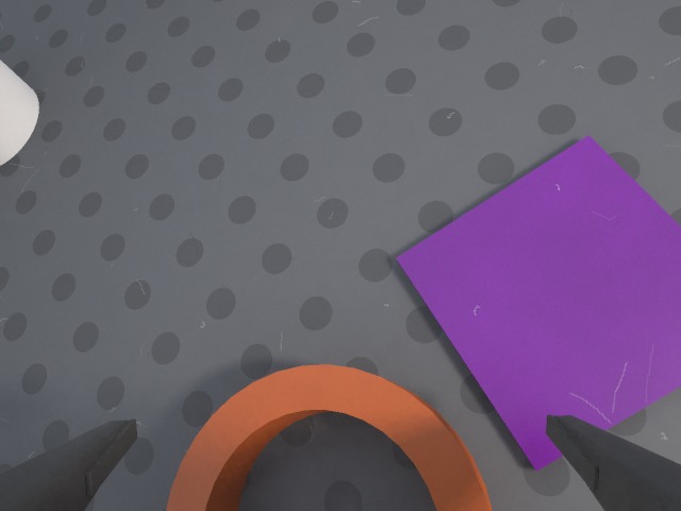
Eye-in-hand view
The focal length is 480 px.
The tile near (560, 296) — depth? approx. 16.5 centimetres
Tell me whether the point at (288, 91) is closer to the camera than the point at (562, 77). no
How much extra distance from the camera does the point at (214, 259) have compared with the point at (547, 296)? approx. 4.7 centimetres
Please tell me the depth of the point at (40, 167) as seen from the camera. approx. 26.2 centimetres
Let me check the distance from the point at (40, 167) to the tile near (560, 296). approx. 26.4 centimetres
From where this photo was taken, how far away is the point at (175, 447)? approx. 19.1 centimetres
Depth to the point at (159, 484), please. approx. 18.8 centimetres
